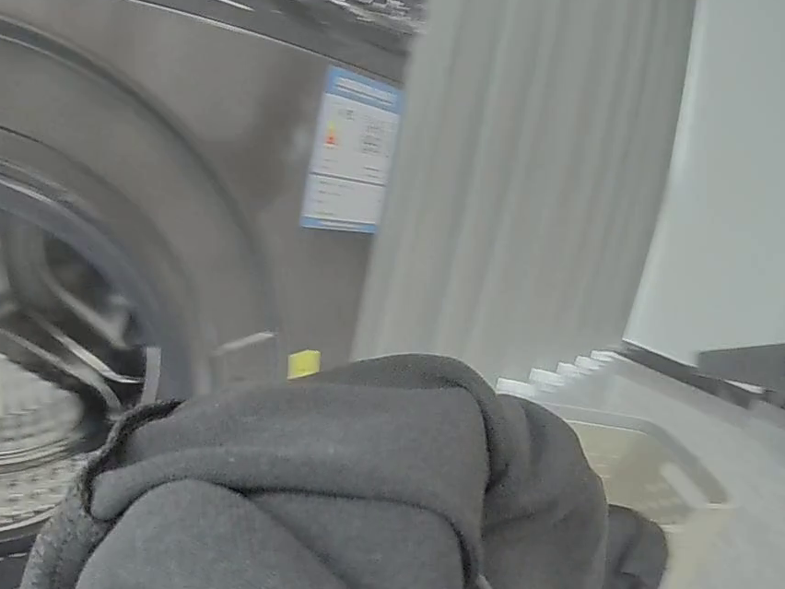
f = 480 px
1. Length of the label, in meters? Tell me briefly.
A ruler laid along the label would read about 0.112m.
